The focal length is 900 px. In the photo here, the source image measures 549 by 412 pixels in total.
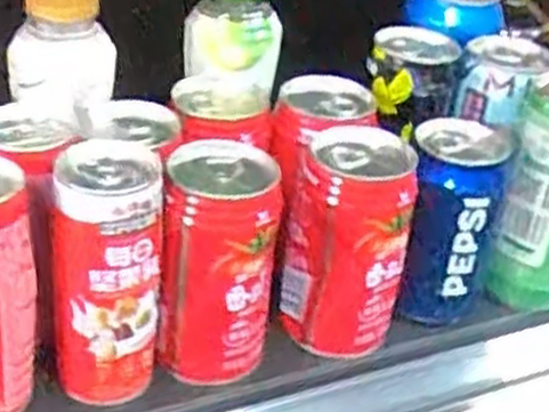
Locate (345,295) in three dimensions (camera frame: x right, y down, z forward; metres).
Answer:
(0.039, 0.049, 0.509)

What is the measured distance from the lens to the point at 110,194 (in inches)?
16.43

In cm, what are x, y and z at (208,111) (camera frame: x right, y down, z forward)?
(-4.0, -5.7, 53.8)

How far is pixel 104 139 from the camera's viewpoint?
0.453 meters

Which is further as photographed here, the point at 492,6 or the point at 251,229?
the point at 492,6

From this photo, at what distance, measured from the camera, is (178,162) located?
0.480 meters

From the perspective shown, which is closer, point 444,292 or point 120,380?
point 120,380

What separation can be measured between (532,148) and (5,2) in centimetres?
32.1

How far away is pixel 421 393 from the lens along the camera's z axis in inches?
22.08

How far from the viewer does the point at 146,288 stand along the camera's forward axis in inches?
17.92

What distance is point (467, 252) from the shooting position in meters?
0.536

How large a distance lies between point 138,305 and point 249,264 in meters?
0.060

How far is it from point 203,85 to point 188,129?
0.064 metres

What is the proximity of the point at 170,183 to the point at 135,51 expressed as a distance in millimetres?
159

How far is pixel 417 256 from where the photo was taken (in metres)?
0.537

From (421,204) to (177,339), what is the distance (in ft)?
0.519

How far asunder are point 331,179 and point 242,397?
0.429 feet

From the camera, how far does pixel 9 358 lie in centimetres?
44.1

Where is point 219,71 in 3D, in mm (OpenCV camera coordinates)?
(-35, -87, 573)

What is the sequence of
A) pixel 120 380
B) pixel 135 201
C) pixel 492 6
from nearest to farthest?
pixel 135 201, pixel 120 380, pixel 492 6

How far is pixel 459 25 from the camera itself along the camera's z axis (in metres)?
0.599

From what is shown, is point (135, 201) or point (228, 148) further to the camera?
point (228, 148)

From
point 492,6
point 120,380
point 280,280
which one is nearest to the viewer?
point 120,380
